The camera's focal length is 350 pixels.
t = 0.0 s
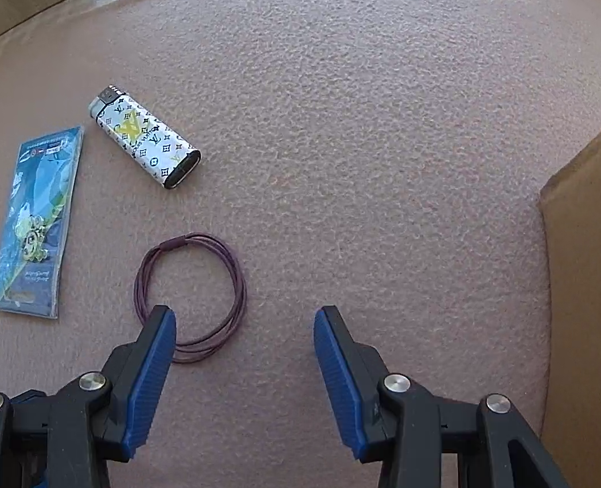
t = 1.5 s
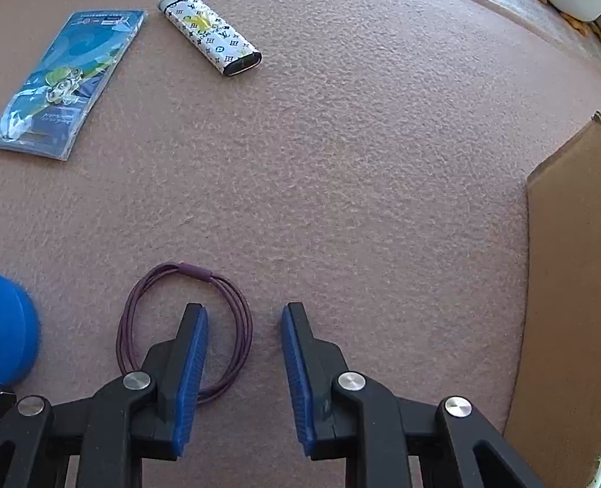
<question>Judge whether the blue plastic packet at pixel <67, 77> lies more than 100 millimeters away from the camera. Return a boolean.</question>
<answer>true</answer>
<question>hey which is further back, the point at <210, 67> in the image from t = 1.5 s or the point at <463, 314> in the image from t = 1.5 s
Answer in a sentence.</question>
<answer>Depth comparison of the point at <210, 67> in the image from t = 1.5 s and the point at <463, 314> in the image from t = 1.5 s: the farther is the point at <210, 67> in the image from t = 1.5 s.</answer>
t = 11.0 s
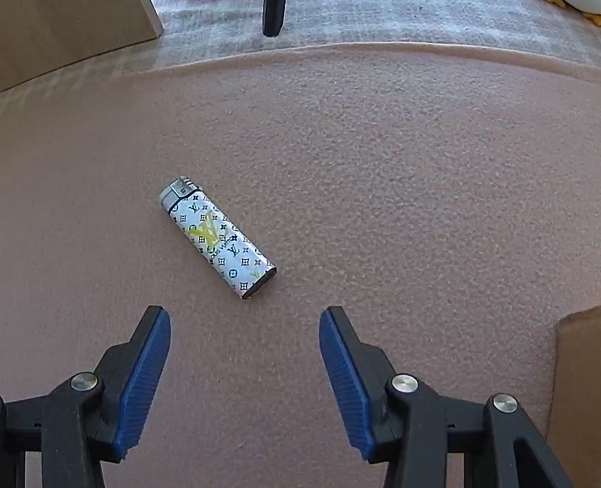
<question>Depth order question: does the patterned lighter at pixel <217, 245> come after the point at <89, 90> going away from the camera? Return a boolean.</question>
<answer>false</answer>
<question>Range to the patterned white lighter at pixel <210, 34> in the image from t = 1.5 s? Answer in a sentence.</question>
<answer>Relative to the camera, the patterned white lighter at pixel <210, 34> in the image from t = 1.5 s sits at a depth of 154 millimeters.</answer>
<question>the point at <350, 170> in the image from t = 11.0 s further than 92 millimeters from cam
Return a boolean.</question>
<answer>true</answer>
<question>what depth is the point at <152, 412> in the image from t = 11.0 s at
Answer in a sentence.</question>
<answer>From the lens, the point at <152, 412> in the image from t = 11.0 s is about 163 millimeters away.</answer>
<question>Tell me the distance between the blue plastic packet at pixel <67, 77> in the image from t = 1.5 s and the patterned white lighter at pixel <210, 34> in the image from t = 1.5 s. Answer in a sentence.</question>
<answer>In the real scene, the blue plastic packet at pixel <67, 77> in the image from t = 1.5 s and the patterned white lighter at pixel <210, 34> in the image from t = 1.5 s are separated by 80 millimeters, point to point.</answer>
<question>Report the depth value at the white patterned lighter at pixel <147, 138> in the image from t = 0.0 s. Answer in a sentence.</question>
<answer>From the look of it, the white patterned lighter at pixel <147, 138> in the image from t = 0.0 s is 150 millimeters from the camera.</answer>
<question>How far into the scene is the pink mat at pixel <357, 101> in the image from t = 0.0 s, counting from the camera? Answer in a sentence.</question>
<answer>Along the camera's viewing axis, the pink mat at pixel <357, 101> in the image from t = 0.0 s is 153 millimeters out.</answer>
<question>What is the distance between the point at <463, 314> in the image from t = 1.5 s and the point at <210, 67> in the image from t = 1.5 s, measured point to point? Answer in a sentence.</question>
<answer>The point at <210, 67> in the image from t = 1.5 s lies at a distance from the point at <463, 314> in the image from t = 1.5 s of about 167 millimeters.</answer>
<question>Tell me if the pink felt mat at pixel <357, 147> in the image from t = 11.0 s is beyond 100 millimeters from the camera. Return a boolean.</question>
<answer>true</answer>
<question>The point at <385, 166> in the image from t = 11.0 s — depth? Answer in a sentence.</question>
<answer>The estimated depth of the point at <385, 166> in the image from t = 11.0 s from the camera is 190 millimeters.</answer>
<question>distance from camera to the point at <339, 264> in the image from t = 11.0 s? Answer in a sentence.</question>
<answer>The range from the camera to the point at <339, 264> in the image from t = 11.0 s is 176 millimeters.</answer>
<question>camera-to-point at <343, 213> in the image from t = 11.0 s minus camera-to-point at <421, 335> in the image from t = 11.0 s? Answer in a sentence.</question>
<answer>Depth-wise, the point at <343, 213> in the image from t = 11.0 s exceeds the point at <421, 335> in the image from t = 11.0 s by 25 millimeters.</answer>
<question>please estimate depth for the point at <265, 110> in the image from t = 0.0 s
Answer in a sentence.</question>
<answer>The camera sees the point at <265, 110> in the image from t = 0.0 s at a depth of 157 millimeters.</answer>
